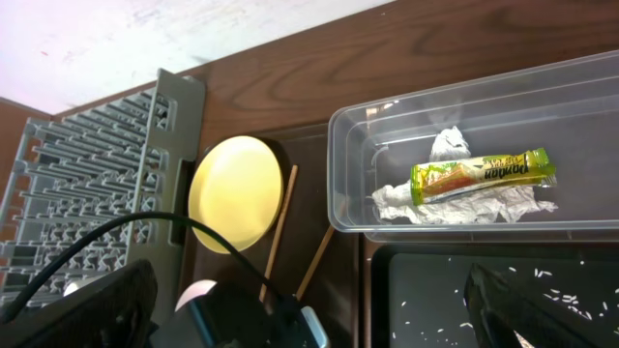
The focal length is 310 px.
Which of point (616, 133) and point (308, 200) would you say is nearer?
point (616, 133)

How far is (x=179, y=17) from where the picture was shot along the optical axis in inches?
20.52

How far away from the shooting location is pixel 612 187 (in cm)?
29.4

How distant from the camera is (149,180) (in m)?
0.503

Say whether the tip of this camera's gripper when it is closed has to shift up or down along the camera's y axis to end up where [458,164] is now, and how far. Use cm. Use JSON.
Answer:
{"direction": "up", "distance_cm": 4.3}

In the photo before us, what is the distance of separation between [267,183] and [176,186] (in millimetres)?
175

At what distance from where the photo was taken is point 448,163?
0.338 m

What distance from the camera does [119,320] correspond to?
0.080m

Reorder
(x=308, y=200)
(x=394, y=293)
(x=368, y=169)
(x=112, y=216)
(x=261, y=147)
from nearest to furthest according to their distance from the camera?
1. (x=394, y=293)
2. (x=368, y=169)
3. (x=308, y=200)
4. (x=261, y=147)
5. (x=112, y=216)

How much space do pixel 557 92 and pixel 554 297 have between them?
0.198m

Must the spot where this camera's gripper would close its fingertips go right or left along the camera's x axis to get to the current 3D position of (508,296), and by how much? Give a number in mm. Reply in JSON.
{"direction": "right", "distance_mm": 49}

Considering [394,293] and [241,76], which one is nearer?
[394,293]

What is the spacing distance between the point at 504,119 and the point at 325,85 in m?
0.247

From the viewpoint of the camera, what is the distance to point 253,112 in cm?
54.3

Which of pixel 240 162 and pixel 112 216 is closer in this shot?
pixel 240 162

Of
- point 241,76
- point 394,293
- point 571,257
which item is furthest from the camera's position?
point 241,76

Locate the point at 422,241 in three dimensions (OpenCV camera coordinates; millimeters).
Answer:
(133, 79, 361)

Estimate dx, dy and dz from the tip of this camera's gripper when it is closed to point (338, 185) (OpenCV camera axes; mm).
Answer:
(34, -22, 234)

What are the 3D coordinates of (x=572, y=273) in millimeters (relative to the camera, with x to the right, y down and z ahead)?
(249, 94, 292)

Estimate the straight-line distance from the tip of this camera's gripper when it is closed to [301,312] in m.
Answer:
0.239

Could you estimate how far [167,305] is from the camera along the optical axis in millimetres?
498

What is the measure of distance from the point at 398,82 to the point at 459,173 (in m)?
0.161

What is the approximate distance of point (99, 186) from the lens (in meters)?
0.651

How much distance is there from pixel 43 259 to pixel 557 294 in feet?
3.086

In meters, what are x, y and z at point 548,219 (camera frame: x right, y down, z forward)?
(0.240, 0.047, 0.308)

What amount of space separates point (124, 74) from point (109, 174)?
8.90 inches

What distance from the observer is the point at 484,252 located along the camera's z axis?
32.9cm
